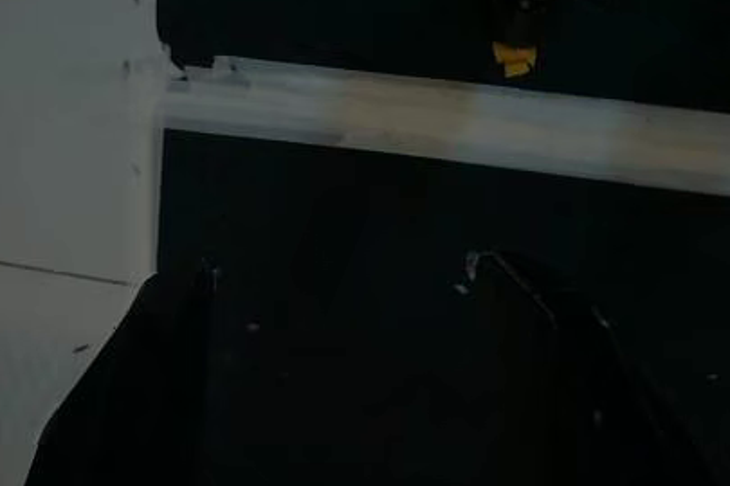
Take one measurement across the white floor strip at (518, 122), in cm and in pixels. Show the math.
True size ~ 7.0 cm
Edges: (513, 168), (522, 90)
Size in pixels = sqrt((522 - 513)**2 + (168 - 90)**2) = 79 px
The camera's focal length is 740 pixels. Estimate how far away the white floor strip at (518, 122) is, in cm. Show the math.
Depth = focal length * true size / size in pixels = 740 * 7.0 / 79 = 65.6 cm
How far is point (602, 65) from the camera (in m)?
0.597
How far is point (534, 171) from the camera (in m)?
0.639
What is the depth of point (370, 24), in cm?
60.6
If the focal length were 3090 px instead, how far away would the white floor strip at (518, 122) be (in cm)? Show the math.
Depth = focal length * true size / size in pixels = 3090 * 7.0 / 79 = 273.8 cm
